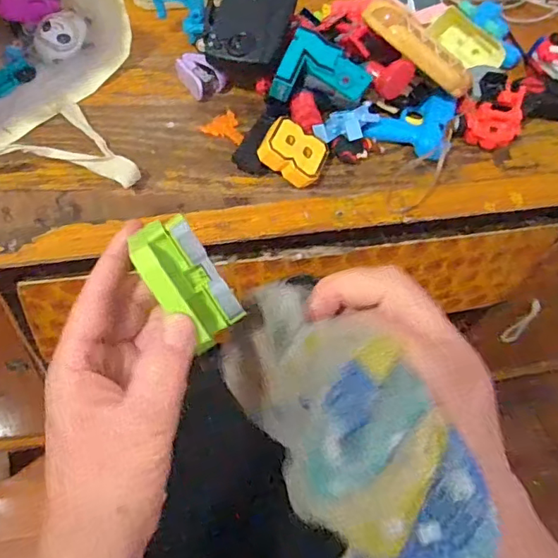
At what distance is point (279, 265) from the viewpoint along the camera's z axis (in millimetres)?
500

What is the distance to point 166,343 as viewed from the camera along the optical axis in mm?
223

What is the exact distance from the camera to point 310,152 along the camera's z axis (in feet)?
1.602

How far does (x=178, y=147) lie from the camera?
49.4 centimetres

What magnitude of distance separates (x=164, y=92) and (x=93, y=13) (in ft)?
0.428

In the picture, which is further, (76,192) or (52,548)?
(76,192)

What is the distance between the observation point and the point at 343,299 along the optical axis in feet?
0.847

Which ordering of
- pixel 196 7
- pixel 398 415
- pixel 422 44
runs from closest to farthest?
1. pixel 398 415
2. pixel 422 44
3. pixel 196 7

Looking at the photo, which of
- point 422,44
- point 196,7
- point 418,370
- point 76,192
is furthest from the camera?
point 196,7

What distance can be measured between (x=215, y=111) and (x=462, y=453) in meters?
0.415

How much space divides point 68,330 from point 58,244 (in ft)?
0.687

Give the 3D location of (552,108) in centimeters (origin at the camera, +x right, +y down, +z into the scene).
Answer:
(29.4, -19.3, 59.4)

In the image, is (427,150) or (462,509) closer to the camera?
(462,509)

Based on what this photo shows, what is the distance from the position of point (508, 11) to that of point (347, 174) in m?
0.483

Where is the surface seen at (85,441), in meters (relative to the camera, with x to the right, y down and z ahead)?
(-0.086, 0.070, 0.229)

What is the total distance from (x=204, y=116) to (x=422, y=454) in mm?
411

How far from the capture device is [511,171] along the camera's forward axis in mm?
549

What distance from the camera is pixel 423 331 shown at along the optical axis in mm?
251

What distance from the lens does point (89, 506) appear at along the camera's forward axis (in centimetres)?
22.7

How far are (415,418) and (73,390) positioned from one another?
0.144 metres

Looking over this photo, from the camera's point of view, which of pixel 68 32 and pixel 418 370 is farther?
pixel 68 32

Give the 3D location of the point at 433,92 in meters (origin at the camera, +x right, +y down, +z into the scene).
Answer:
(0.164, -0.205, 0.559)

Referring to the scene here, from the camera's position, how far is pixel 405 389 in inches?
8.55
